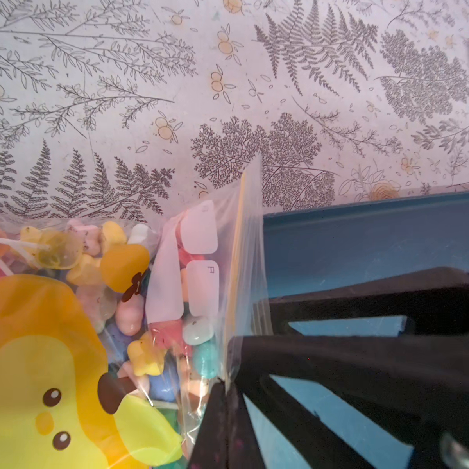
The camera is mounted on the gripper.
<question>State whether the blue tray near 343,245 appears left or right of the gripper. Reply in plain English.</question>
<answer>Right, I think.</answer>
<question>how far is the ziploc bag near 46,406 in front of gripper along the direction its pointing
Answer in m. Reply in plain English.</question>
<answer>Around 0.011 m to go.</answer>
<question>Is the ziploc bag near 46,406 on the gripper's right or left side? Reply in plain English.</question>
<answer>Left, no doubt.</answer>
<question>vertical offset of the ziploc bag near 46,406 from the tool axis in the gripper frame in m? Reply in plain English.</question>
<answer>Looks like 0.024 m down.</answer>
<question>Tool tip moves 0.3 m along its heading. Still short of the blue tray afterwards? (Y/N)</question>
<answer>N</answer>
